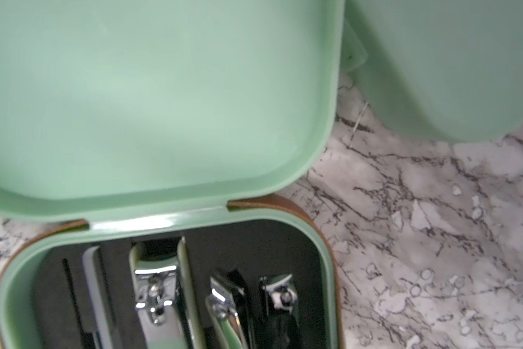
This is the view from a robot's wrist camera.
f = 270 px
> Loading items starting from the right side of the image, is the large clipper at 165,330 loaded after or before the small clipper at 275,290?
after
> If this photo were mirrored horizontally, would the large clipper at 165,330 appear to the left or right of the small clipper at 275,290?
right
